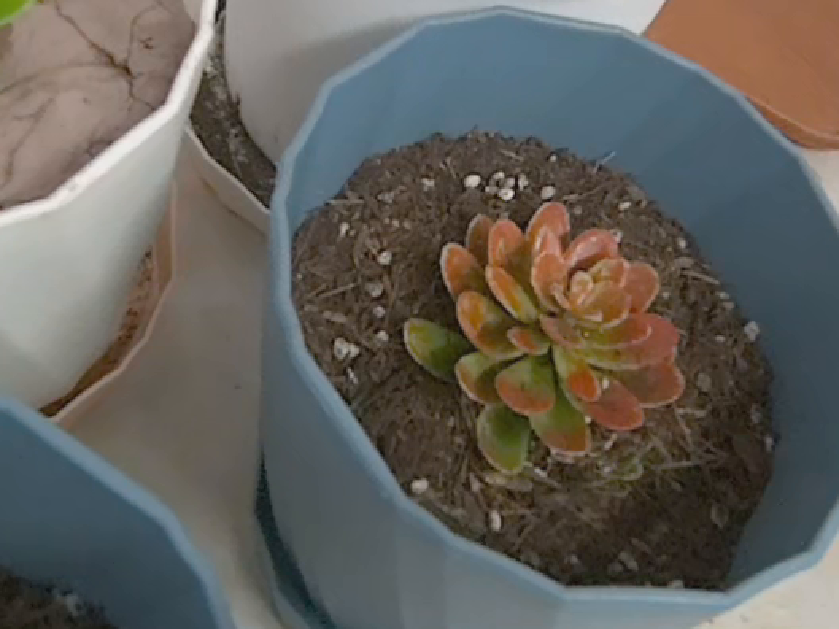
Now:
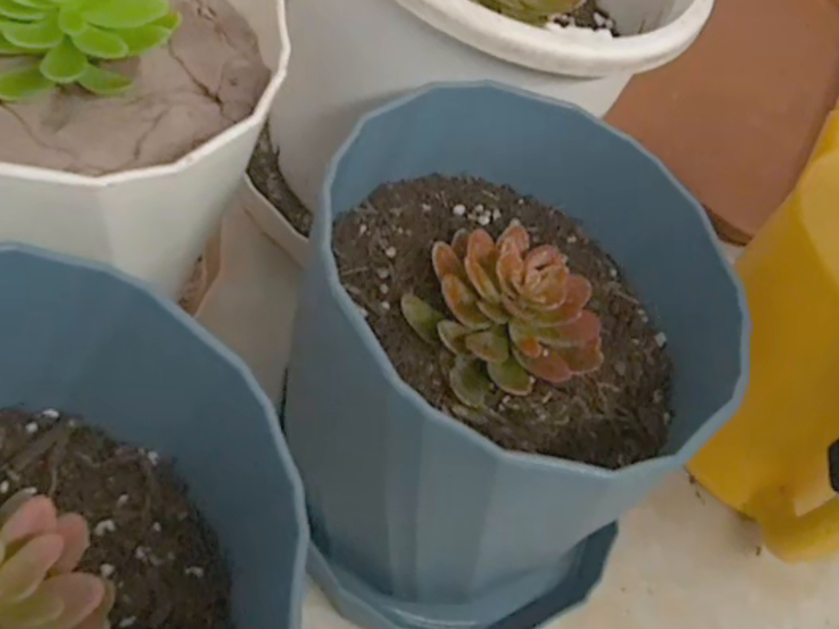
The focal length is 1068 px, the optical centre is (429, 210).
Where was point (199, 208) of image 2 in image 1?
[108, 237]
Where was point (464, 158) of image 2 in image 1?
[473, 111]
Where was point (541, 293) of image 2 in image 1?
[593, 305]
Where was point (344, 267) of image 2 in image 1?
[320, 292]
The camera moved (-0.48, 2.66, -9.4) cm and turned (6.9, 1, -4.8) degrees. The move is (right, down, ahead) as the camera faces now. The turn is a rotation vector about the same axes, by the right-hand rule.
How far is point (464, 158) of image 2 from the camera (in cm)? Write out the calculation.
Match in image 1: (473, 111)
Lens distortion: small
Corrected for the turn = (473, 111) rotated by (-6.9, -1, 4.8) degrees = (457, 243)
Parallax in y = 243 - 158 = 85 px
Pixels from centre = 243 - 210 = 33 px
Depth = (focal length * move down - pixels from centre * move ahead) / parallax = (1068 * 2.66 - 33 * (-9.4)) / 85 = (2840.88 - (-310.2)) / 85 = 3151.08 / 85 = 37.1 cm
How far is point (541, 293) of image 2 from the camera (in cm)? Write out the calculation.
Match in image 1: (593, 305)
Lens distortion: small
Corrected for the turn = (593, 305) rotated by (-6.9, -1, 4.8) degrees = (563, 449)
Parallax in y = 449 - 293 = 156 px
Pixels from centre = 449 - 210 = 239 px
Depth = (focal length * move down - pixels from centre * move ahead) / parallax = (1068 * 2.66 - 239 * (-9.4)) / 156 = (2840.88 - (-2246.6)) / 156 = 5087.48 / 156 = 32.6 cm
